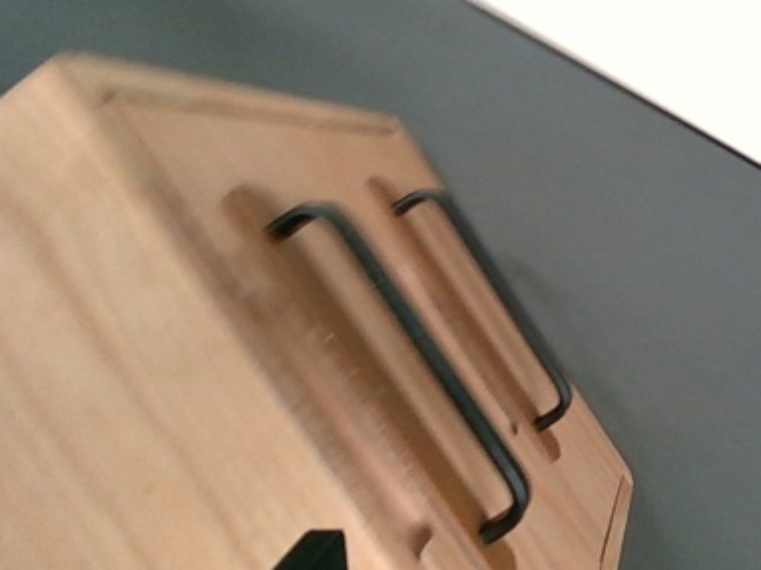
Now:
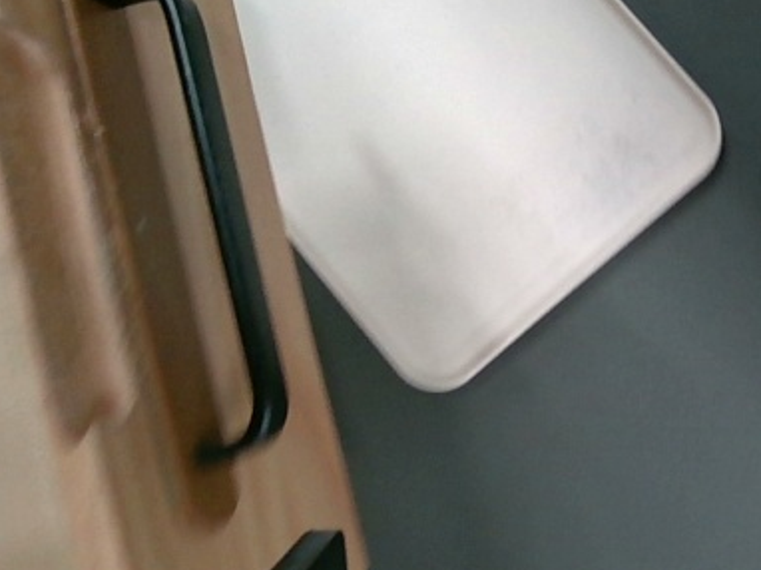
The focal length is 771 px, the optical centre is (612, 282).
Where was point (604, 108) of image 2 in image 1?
out of view
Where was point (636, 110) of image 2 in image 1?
out of view
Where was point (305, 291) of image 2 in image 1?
[717, 172]
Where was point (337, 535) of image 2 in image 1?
on the gripper
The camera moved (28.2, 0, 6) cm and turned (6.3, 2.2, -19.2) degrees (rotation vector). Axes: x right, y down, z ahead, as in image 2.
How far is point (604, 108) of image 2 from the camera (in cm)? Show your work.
Match in image 1: out of view, so can't triangulate
Depth ≈ 50.4 cm
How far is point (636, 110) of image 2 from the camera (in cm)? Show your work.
Match in image 1: out of view, so can't triangulate
Depth ≈ 50.2 cm
